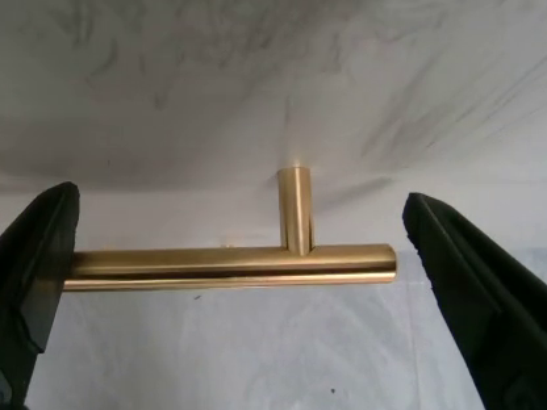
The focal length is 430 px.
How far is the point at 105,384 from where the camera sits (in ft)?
1.60

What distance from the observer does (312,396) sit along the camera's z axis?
542mm

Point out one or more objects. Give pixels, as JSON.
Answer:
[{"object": "handle bar", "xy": [188, 264]}]

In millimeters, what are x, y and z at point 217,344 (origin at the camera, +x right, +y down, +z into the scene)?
(-70, 174, 525)

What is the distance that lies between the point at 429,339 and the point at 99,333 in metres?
0.42

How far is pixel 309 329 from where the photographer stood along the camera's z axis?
555 millimetres

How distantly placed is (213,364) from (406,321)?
25.8 cm

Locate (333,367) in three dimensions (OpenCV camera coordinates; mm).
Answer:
(74, 206, 554)

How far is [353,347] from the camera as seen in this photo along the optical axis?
1.851 feet

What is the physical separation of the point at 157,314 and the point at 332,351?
0.742ft

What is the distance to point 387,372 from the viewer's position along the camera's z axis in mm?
568

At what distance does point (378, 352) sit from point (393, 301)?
0.228 ft

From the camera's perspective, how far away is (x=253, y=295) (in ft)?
1.80

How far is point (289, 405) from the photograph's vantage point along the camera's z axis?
1.751ft

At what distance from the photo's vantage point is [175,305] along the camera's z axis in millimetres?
525
